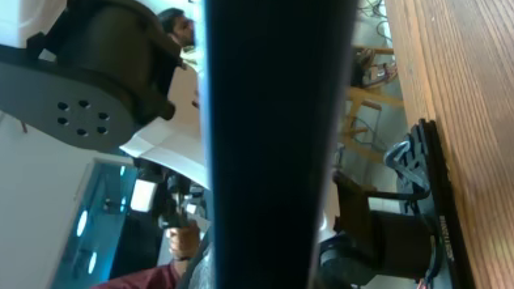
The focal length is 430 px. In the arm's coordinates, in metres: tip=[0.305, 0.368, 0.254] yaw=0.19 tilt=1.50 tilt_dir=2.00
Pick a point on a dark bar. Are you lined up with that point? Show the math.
Dark bar: at (280, 46)
Going straight down, the gripper lands: right of the picture
Error right in the picture ≈ 0.059 m, ignoring height (the point only appears left of the landing spot because of the viewpoint)
Error up in the picture ≈ -0.014 m
Picture right, in the arm's axes = (cos(yaw), sin(yaw)) = (cos(0.19), sin(0.19)) = (0.982, 0.189)
Picture up, in the arm's axes = (-sin(yaw), cos(yaw)) = (-0.189, 0.982)
Move = error right × picture right + error up × picture up = 0.059 × (0.982, 0.189) + (-0.014) × (-0.189, 0.982) = (0.061, -0.003) m
Target = tip + move = (0.305, 0.368) + (0.061, -0.003) = (0.366, 0.365) m
Length of the move = √(0.061² + (-0.003)²) = 0.061 m
Lined up (within 0.02 m)? 0.061 ≥ 0.02, so no
